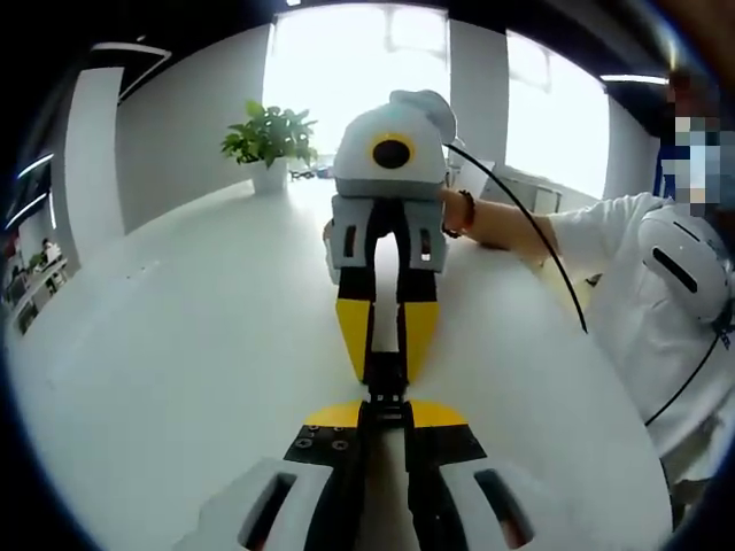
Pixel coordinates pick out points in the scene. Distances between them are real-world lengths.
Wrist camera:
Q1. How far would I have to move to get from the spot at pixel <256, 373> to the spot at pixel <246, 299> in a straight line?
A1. 0.095 meters

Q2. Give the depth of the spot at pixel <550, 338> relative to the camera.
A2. 0.165 meters

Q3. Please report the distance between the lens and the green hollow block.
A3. not in the image

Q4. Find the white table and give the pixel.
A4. <172, 344>

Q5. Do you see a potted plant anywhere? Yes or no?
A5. yes

